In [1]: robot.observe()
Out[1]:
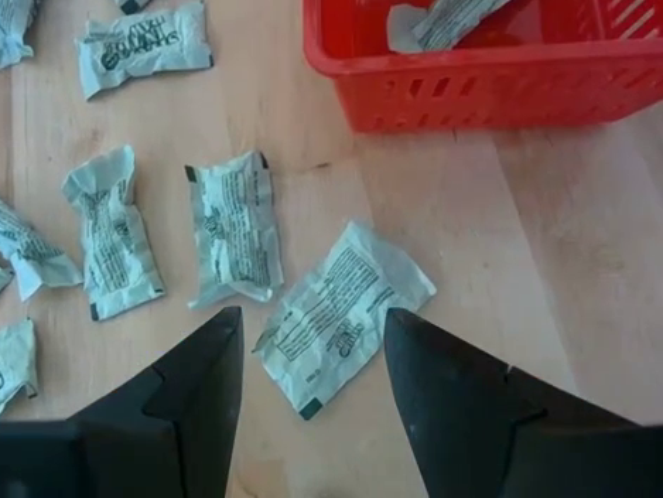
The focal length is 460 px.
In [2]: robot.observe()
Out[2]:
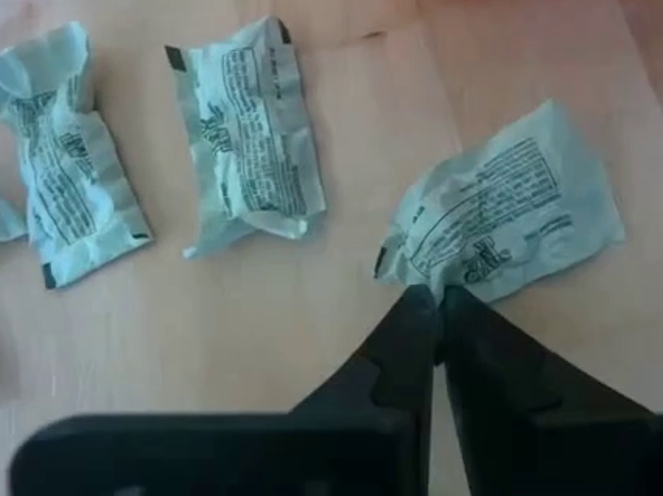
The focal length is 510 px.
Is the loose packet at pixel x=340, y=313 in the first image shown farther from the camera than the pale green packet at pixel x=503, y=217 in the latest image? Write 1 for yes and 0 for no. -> 1
